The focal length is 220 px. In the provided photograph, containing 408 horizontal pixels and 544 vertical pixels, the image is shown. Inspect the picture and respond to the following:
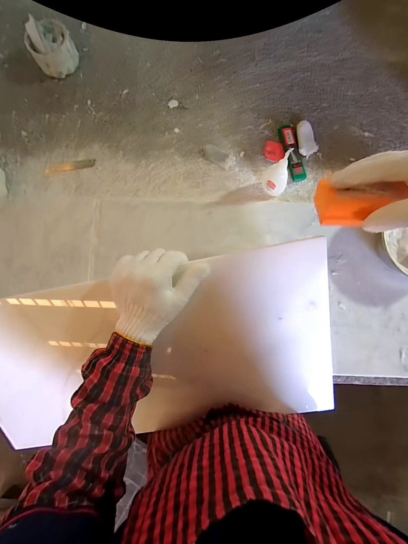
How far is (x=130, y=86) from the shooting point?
0.470m

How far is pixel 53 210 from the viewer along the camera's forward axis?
42.8 cm

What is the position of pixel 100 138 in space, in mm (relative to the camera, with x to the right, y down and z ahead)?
(-210, -270, 452)

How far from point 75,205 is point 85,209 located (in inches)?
0.87

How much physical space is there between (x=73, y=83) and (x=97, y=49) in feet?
0.316

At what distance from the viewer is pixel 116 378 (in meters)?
0.270

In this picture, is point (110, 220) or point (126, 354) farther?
point (110, 220)

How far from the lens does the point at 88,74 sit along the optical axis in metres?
0.473

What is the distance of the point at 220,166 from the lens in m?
0.439

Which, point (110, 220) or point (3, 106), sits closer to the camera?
point (110, 220)

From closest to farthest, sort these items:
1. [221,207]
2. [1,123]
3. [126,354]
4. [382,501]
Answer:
1. [126,354]
2. [221,207]
3. [1,123]
4. [382,501]

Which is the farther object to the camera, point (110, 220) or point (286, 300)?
point (110, 220)

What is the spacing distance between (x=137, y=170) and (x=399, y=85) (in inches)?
22.45

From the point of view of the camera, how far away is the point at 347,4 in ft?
1.597

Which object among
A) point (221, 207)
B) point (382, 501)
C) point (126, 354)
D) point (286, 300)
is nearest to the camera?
point (126, 354)

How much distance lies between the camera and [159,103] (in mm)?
465

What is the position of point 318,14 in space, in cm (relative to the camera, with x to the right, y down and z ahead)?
(25.0, -56.2, 48.9)

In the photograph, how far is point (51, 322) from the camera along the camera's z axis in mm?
355

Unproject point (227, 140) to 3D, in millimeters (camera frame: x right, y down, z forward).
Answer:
(46, -264, 450)

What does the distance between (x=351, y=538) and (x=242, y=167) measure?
486 millimetres

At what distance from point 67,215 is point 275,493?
483 mm

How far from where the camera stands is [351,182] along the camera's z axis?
0.803ft

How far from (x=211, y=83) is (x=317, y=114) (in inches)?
8.99
